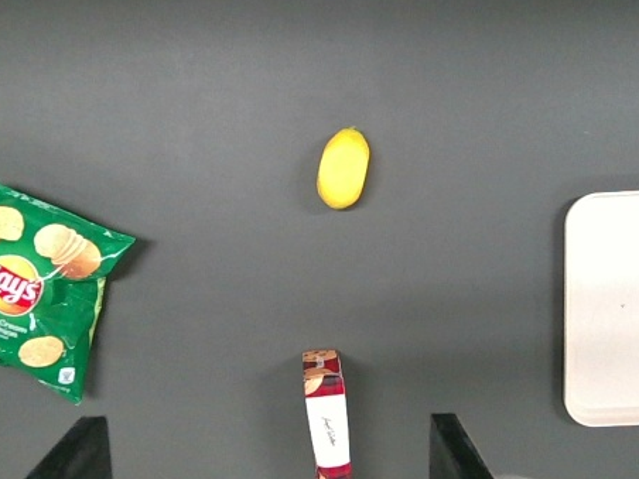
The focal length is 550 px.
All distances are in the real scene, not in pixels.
How far are the point at 542,435 and the point at 85,434 from each other? Answer: 594 mm
Tell me the distance from the camera to the point at 53,287. Answer: 529 mm
How far is the point at 520,68 located from the red cookie box seen at 328,459? Answer: 436 mm
